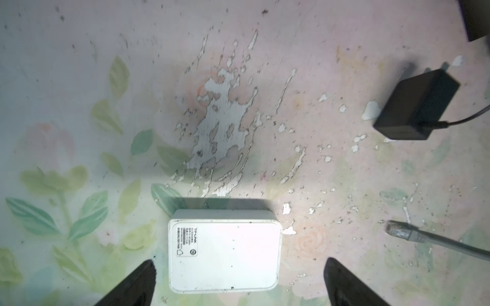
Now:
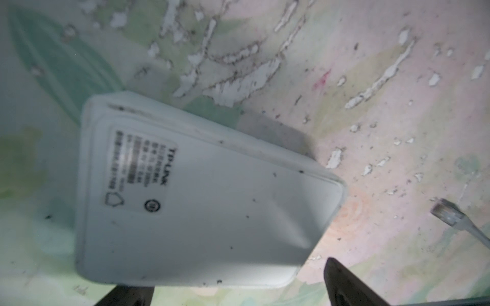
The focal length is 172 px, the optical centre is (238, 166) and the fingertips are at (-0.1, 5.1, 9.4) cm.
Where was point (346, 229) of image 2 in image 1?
[317, 251]
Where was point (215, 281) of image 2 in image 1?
[230, 287]
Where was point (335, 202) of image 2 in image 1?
[277, 232]
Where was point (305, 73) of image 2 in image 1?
[254, 175]
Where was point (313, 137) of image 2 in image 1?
[269, 200]
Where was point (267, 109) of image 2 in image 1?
[241, 193]
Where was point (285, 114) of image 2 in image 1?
[250, 193]
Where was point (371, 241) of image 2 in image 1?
[344, 259]
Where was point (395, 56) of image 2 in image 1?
[298, 156]
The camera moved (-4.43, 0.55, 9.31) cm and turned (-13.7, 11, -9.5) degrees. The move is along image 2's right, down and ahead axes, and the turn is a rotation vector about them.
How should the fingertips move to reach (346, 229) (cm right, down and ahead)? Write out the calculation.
In image 1: (317, 251)
Lens distortion: small
With the camera's turn undone = (317, 251) rotated by (13.7, -11, 9.5) degrees = (265, 209)
Shift in x = 265 − 346 = -81 px
Pixels from centre = 265 − 238 = 27 px
Depth = (focal length × move right − pixels from centre × move ahead) / shift = (172 × (-4.43) − 27 × 9.31) / (-81) = (-761.96 − 251.37) / (-81) = -1013.33 / (-81) = 12.5 cm
Right of the camera ≈ 7.9 cm
Down from the camera ≈ 4.2 cm
Offset = (right, down, depth) − fingertips = (7.9, 4.2, 12.5) − (-0.1, 5.1, 9.4) = (8.0, -0.9, 3.1) cm
Between the fingers? no
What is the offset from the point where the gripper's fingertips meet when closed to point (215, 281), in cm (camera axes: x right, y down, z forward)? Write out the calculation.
In image 1: (230, 287)
Lens distortion: small, but non-square pixels can throw off triangulation
Depth by eye ≈ 8.3 cm
Right of the camera ≈ -1.1 cm
Down from the camera ≈ 5.2 cm
Offset = (right, down, depth) − fingertips = (-1.1, 5.2, 8.3) − (-0.1, 5.1, 9.4) = (-1.0, 0.1, -1.1) cm
Between the fingers? yes
